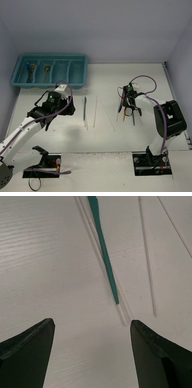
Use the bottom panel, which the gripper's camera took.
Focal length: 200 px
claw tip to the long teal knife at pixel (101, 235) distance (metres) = 0.18
